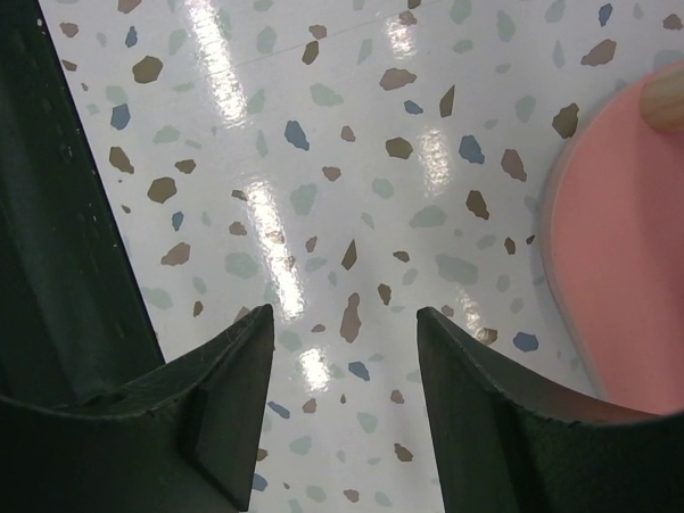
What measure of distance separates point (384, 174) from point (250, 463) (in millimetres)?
186

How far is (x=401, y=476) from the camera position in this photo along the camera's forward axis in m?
0.29

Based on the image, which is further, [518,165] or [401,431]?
[401,431]

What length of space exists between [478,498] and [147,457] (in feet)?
0.18

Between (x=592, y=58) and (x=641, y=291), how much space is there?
0.13 meters

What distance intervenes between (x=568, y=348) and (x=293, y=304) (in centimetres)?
17.2

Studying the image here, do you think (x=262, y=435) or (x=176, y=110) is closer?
(x=176, y=110)

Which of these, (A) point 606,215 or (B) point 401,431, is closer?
(A) point 606,215

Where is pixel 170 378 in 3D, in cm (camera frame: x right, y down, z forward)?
(-3.4, 2.4, 8.7)

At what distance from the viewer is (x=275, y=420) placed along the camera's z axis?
287 millimetres

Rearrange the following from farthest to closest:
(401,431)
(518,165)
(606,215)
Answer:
(401,431) → (518,165) → (606,215)

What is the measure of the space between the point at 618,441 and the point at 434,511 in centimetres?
29.0

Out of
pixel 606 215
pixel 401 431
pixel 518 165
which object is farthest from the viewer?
pixel 401 431

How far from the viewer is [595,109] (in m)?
0.25

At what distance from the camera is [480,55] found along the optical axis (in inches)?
10.01

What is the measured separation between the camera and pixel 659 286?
234 mm

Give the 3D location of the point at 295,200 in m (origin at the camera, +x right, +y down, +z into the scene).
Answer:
(-0.028, -0.033, 0.270)

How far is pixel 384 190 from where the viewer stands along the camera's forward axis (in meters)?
0.27

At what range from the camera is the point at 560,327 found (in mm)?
269

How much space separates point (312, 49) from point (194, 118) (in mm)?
81

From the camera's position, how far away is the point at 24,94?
0.27 m

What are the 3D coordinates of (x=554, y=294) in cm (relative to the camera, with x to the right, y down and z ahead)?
(12.1, 2.1, 25.2)

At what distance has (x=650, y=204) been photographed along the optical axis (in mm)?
230
